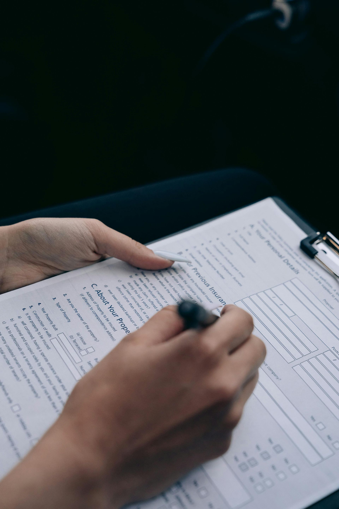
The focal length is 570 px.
1. Which of the black pen near (195, 315) and pixel (271, 285) is at the greater distance from the camera?
pixel (271, 285)
2. Could you tell me how far apart the black pen near (195, 315) and pixel (99, 403) really are (inches)? A rough figure will do. Leave out the unit.
4
3. Please tell me the depth of pixel (169, 381) as seen from the camera. Give it in inches. A rough figure will do. Leave out the unit.
15
4. Estimate how far from the lens pixel (99, 403) is. Give it in inches. A rough figure will do. Leave out the unit.
15
5. If you measured straight from pixel (195, 313) to pixel (271, 285) with a ruler, what would you get (inches)? A rough figure will do. Leave out the unit.
7
6. how about pixel (195, 313), is it farther than 7 inches from the camera
(yes/no)
yes
